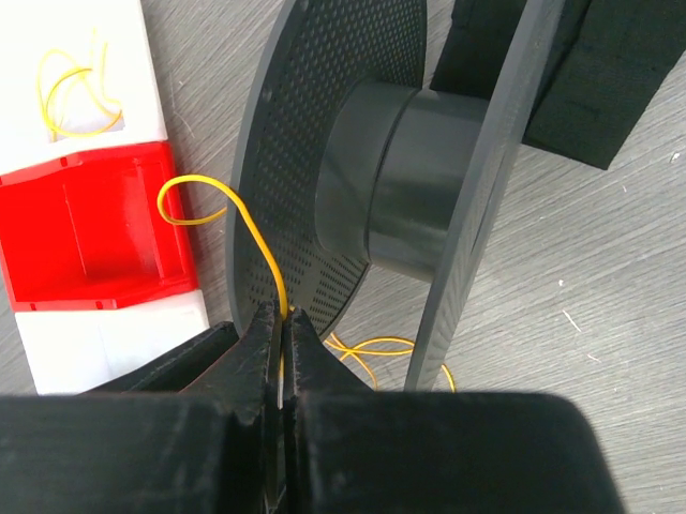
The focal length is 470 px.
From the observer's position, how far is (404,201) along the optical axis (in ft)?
0.586

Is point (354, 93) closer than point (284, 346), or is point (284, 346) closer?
point (284, 346)

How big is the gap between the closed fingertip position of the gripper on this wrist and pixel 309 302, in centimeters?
5.1

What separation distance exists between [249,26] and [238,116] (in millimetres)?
64

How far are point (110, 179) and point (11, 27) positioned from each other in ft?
0.523

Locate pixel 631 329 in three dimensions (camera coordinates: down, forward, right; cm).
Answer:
(4.3, 28.9, 16.8)

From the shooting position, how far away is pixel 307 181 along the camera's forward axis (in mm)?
173

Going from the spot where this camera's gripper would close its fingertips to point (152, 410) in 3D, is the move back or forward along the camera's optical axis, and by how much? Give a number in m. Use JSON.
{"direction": "back", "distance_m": 0.115}

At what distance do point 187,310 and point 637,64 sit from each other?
1.084ft

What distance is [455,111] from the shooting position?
179mm

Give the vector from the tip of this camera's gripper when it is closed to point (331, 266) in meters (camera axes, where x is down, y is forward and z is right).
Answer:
(-0.016, 0.060, 0.014)

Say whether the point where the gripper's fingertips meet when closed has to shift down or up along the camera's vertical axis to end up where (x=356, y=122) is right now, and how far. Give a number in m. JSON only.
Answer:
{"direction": "up", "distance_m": 0.071}

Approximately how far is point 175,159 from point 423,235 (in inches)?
10.88

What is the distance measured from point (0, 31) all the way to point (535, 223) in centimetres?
46.4

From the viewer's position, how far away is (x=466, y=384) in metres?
0.333

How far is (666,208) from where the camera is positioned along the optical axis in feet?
0.884

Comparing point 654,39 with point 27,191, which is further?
point 27,191

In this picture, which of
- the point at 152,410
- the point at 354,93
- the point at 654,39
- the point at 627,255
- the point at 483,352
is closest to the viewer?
the point at 152,410

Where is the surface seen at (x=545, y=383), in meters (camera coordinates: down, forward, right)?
(0.083, 0.314, 0.130)

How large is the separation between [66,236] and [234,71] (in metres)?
0.247

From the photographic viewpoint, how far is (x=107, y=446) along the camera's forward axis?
0.031 meters

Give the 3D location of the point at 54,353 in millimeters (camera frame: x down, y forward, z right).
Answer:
(94, 417, -279)

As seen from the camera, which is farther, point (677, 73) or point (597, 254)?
point (597, 254)

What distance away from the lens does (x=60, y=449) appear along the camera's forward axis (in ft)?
0.099

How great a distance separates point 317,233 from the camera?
7.47 inches

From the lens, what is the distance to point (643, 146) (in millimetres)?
267

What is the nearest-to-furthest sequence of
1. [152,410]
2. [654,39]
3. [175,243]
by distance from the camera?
[152,410], [654,39], [175,243]
